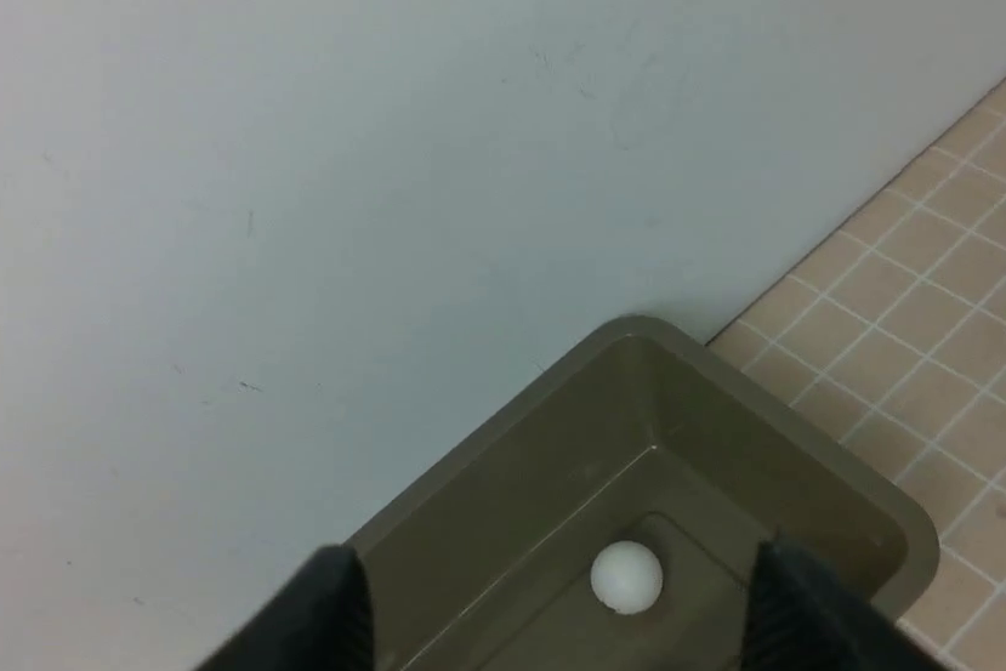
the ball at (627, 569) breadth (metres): 0.038
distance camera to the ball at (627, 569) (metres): 0.583
